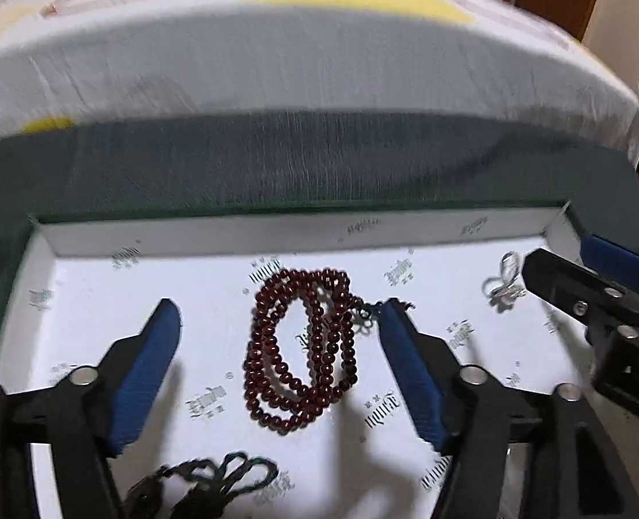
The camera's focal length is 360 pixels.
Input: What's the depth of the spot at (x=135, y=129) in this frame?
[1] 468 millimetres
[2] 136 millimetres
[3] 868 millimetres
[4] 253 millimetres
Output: 4
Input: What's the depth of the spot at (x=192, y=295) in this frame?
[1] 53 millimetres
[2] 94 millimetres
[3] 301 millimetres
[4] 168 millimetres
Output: 4
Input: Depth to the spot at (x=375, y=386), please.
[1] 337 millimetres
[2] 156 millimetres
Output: 2
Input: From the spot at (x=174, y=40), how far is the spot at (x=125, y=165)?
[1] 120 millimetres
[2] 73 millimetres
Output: 1
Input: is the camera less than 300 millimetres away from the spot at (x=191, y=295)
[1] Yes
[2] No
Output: 1
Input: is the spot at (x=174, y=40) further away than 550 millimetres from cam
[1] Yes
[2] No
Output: 2
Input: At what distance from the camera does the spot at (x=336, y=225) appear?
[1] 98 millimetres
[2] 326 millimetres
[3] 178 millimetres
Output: 3
